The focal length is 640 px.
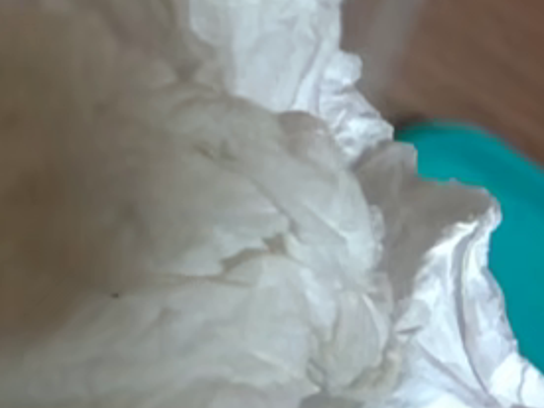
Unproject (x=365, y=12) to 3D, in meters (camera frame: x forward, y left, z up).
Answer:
(0.294, -0.040, 0.085)

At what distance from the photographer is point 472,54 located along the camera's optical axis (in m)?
0.314

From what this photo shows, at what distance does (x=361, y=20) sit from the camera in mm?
294

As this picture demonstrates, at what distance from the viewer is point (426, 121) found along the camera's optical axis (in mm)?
312

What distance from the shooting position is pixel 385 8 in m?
0.296

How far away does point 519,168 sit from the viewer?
0.316 metres

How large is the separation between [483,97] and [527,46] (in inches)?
1.24

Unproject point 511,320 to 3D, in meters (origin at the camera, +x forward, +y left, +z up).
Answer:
(0.342, -0.115, -0.057)

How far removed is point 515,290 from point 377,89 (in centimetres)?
12.3

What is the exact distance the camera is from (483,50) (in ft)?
1.036

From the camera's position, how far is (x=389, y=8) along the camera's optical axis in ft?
0.975

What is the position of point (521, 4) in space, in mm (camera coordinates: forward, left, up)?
(318, -113, 93)

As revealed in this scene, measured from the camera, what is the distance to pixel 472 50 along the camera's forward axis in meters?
0.314

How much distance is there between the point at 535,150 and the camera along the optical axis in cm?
33.3
